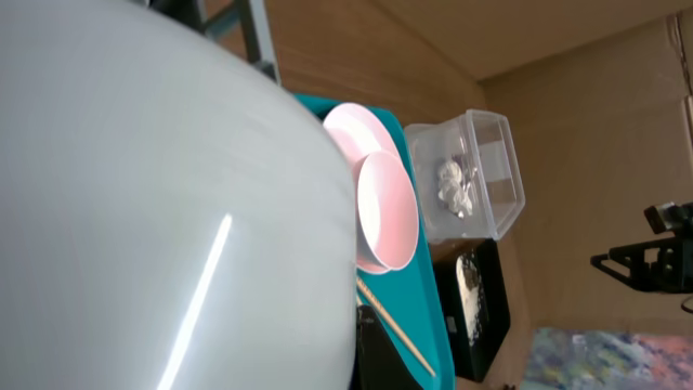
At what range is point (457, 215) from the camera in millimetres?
508

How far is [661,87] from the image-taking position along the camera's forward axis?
0.89 metres

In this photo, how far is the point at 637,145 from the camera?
92.2 centimetres

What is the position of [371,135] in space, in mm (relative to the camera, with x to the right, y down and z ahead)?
(28, -71, 414)

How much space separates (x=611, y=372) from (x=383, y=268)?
41.42 inches

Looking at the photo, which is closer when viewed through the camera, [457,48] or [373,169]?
[373,169]

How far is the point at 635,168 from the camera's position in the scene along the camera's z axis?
3.049ft

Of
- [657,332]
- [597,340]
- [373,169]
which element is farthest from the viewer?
[597,340]

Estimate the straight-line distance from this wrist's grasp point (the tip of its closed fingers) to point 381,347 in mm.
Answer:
28

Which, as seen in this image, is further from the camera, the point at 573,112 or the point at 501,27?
the point at 573,112

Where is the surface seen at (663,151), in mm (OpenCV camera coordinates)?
(810, -116, 893)

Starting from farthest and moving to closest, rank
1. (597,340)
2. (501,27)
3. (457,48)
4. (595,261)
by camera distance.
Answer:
(597,340)
(457,48)
(501,27)
(595,261)

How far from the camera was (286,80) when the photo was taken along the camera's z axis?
33.9 cm

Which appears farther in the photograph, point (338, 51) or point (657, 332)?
point (657, 332)

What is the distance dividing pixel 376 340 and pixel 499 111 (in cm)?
117.2

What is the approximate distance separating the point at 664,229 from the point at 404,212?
1.355 ft

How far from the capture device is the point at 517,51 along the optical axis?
34.45 inches

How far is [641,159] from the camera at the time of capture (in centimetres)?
92.0

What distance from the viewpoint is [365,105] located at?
459 mm

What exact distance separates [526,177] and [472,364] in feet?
2.46

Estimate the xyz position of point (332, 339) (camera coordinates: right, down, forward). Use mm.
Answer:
(-3, 29, 71)

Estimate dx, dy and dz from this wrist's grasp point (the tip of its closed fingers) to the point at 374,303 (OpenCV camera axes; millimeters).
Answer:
(29, 82, 285)

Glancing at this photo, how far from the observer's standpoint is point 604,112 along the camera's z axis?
955mm

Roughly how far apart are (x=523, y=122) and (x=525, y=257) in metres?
0.42

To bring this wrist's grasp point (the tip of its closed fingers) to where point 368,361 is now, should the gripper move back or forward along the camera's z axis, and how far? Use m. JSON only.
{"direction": "back", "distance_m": 0.032}

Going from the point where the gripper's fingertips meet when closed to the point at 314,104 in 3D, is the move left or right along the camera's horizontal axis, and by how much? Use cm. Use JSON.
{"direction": "left", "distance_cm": 3.2}

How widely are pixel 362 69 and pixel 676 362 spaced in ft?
3.70
